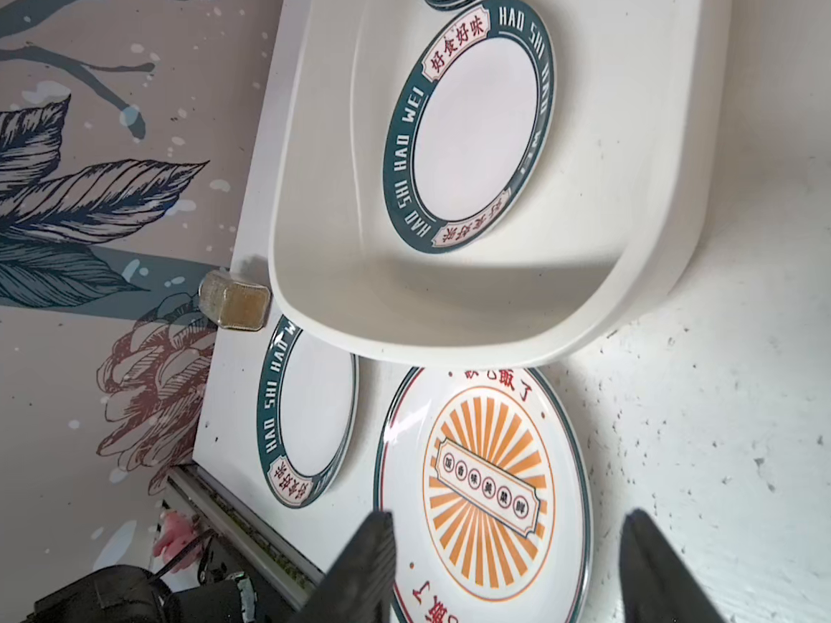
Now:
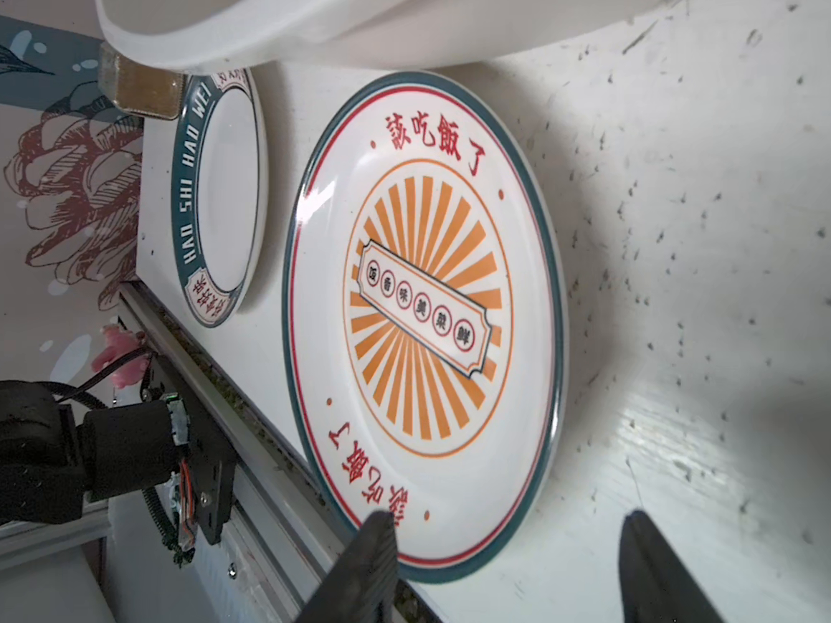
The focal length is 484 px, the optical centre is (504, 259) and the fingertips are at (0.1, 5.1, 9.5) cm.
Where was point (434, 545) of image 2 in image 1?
out of view
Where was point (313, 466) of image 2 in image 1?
[402, 620]
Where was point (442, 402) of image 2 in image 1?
[506, 557]
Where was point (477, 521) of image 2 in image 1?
out of view
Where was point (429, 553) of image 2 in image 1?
out of view
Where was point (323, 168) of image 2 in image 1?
[410, 390]
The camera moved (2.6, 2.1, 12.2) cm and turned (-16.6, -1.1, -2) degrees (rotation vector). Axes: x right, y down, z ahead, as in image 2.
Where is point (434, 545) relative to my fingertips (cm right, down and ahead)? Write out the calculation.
In image 1: out of view, so can't triangulate
Depth by eye ≈ 17.4 cm
Right of the camera ≈ -2.5 cm
Down from the camera ≈ 9.6 cm
Offset = (right, down, depth) − fingertips = (-2.5, 9.6, 17.4) − (0.1, 5.1, 9.5) = (-2.6, 4.5, 7.9) cm
Between the fingers? no
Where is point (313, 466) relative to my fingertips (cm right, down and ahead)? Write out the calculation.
In image 1: (402, 620)
Lens distortion: small
Corrected for the turn = (402, 620) rotated by (16.6, 1.1, 2) degrees = (417, 433)
Disparity in x = 417 − 313 = 104 px
Pixels from centre = 417 − 504 = -87 px
Depth = (focal length × move right − pixels from centre × move ahead) ÷ disparity = (484 × 2.6 − (-87) × 12.2) ÷ 104 = (1258.4 − (-1061.4)) ÷ 104 = 2319.8 ÷ 104 = 22.3 cm
Right of the camera ≈ -8.8 cm
Down from the camera ≈ 8.9 cm
Offset = (right, down, depth) − fingertips = (-8.8, 8.9, 22.3) − (0.1, 5.1, 9.5) = (-8.9, 3.8, 12.8) cm
Between the fingers? no
